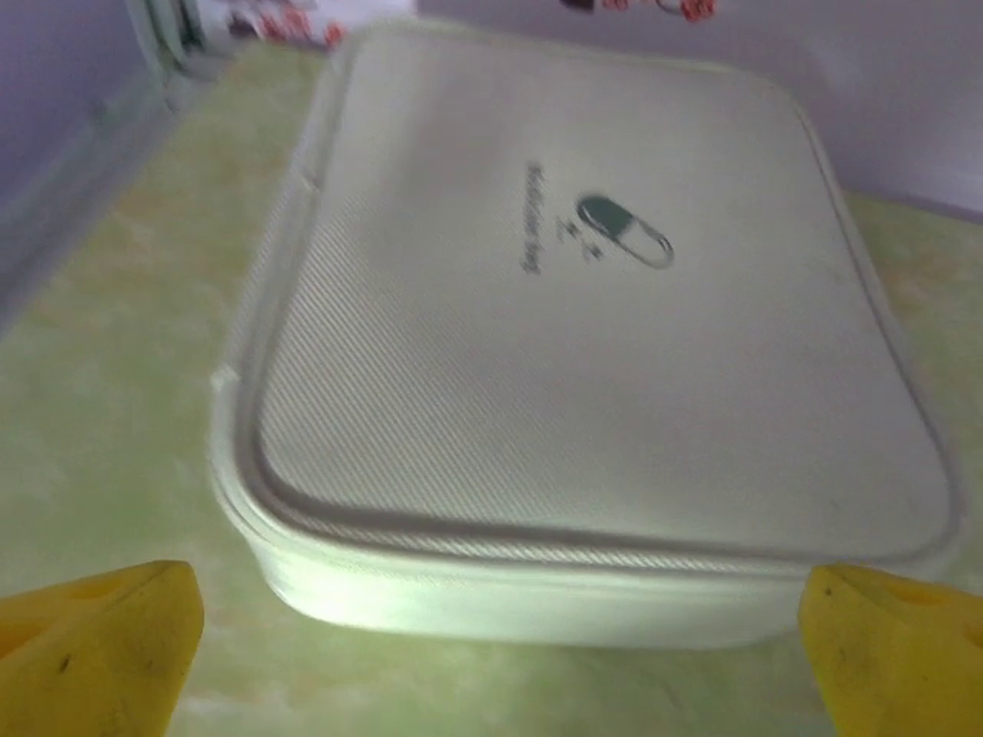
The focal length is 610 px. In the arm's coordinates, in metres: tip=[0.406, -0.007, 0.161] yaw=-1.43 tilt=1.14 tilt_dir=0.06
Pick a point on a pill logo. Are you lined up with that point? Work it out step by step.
Pill logo: at (624, 229)
Where the gripper would land if it went straight down: (429, 688)
Offset right in the image ≈ 0.055 m
Offset up in the image ≈ 0.143 m
Image right, in the arm's axes = (cos(yaw), sin(yaw)) = (cos(-1.43), sin(-1.43)) = (0.140, -0.990)
Image up, in the arm's axes = (-sin(yaw), cos(yaw)) = (0.990, 0.140)
Move = offset right × image right + offset up × image up = 0.055 × (0.140, -0.990) + 0.143 × (0.990, 0.140) = (0.149, -0.034) m
New position = tip + move = (0.406, -0.007) + (0.149, -0.034) = (0.555, -0.041) m
Length of the move = √(0.149² + (-0.034)²) = 0.153 m
Lined up (within 0.02 m)? 0.153 ≥ 0.02, so no
